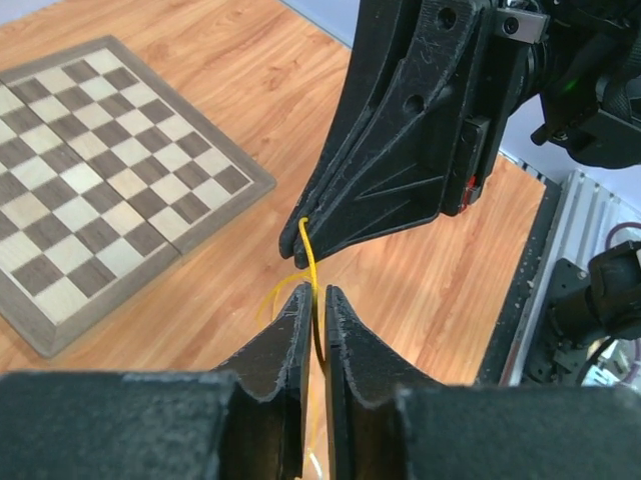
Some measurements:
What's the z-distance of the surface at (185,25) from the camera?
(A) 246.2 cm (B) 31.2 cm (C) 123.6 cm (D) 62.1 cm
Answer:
(D) 62.1 cm
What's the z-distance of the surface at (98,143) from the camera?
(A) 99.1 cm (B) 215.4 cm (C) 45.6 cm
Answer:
(C) 45.6 cm
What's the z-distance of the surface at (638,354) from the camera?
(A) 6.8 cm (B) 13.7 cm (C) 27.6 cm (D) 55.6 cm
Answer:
(D) 55.6 cm
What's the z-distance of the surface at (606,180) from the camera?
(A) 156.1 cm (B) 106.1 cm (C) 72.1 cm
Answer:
(C) 72.1 cm
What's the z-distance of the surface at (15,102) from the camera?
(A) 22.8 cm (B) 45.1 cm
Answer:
(B) 45.1 cm
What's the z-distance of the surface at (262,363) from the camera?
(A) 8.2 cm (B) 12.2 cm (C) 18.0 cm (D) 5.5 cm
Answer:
(A) 8.2 cm
